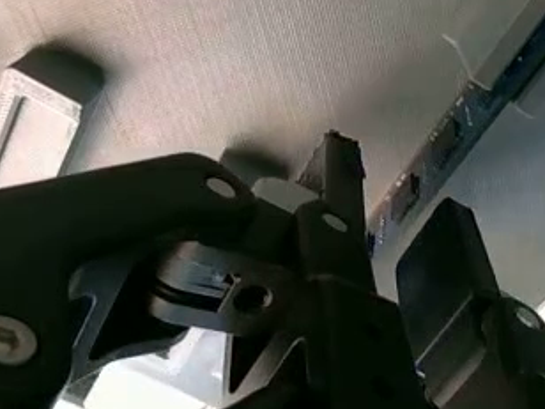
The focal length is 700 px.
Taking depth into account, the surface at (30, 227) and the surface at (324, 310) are 3.9 cm apart.
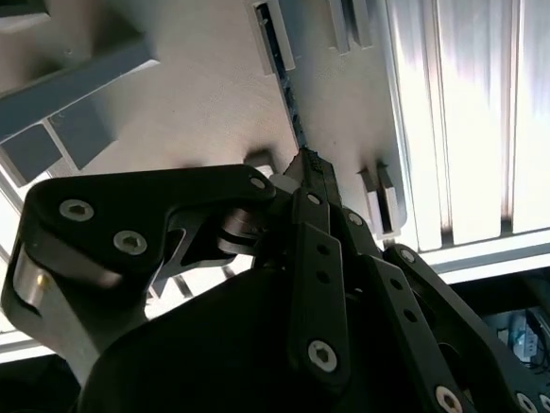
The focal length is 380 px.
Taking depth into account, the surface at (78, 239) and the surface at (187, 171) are 4.0 cm apart.
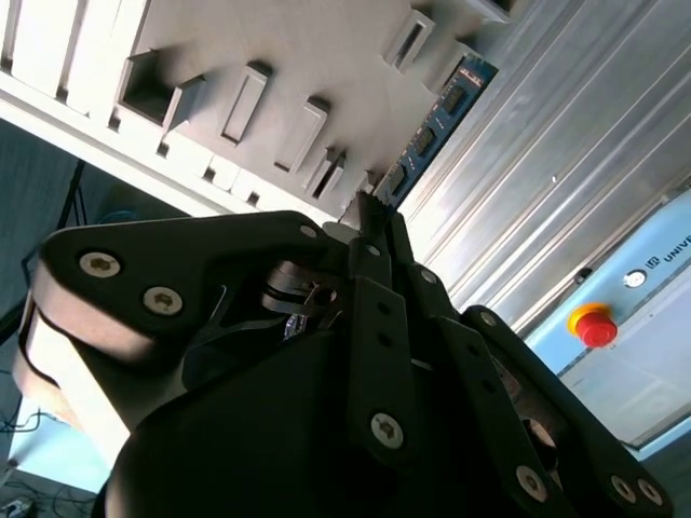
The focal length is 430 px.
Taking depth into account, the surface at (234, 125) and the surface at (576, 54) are 24.2 cm apart.
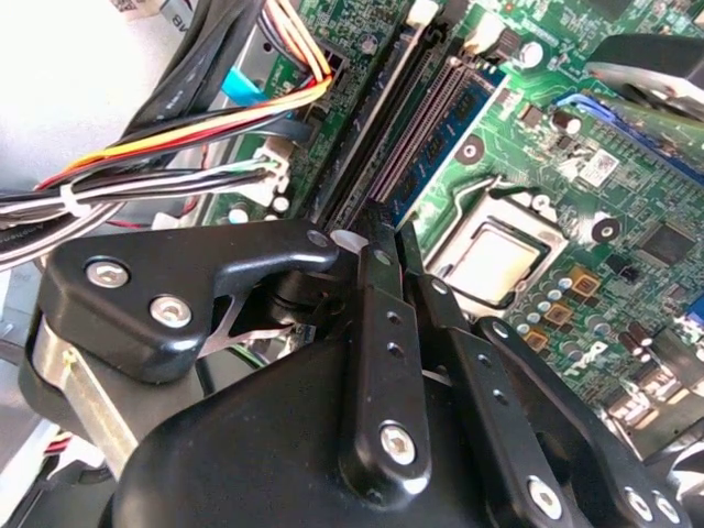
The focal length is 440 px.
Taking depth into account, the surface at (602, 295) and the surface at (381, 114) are 14.1 cm apart.
